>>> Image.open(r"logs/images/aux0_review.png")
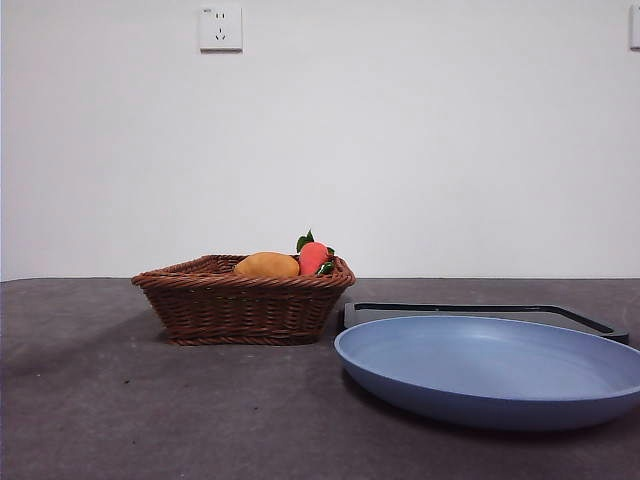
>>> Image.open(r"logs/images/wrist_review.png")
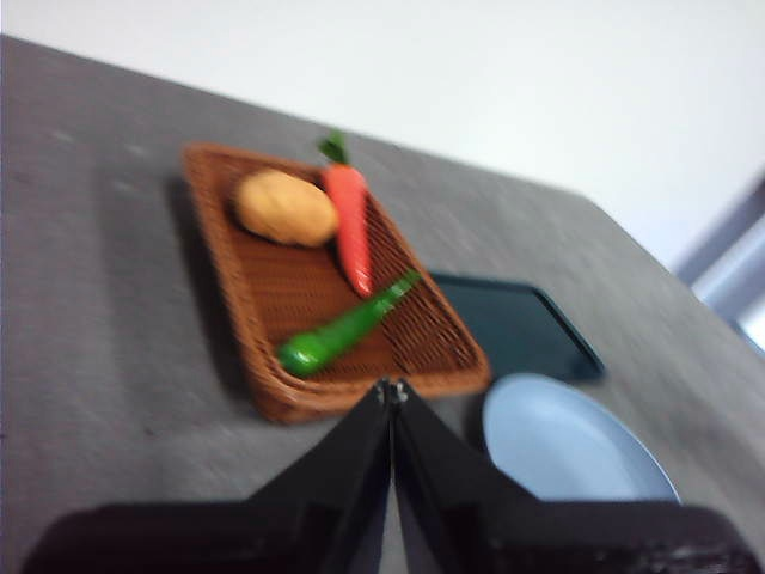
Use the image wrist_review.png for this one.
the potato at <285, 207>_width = 6 cm
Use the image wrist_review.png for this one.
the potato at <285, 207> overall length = 10 cm
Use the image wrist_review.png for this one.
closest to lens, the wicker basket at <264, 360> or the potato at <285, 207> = the wicker basket
